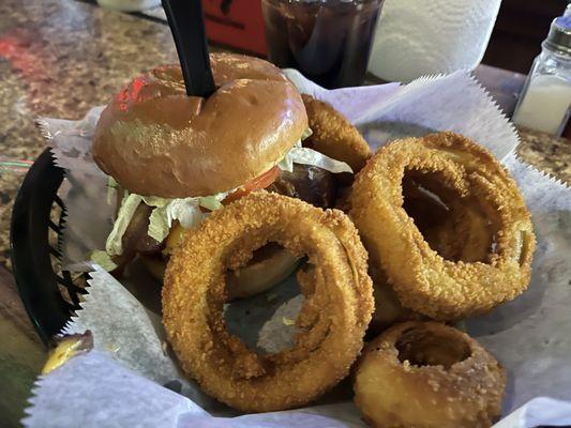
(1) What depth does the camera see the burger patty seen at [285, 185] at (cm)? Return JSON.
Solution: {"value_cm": 47.1}
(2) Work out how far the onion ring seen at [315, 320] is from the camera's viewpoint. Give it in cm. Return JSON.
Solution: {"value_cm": 42.0}
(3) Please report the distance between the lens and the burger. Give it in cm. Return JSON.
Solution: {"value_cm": 42.4}
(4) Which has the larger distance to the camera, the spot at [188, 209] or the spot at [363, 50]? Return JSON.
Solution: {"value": "spot at [363, 50]"}
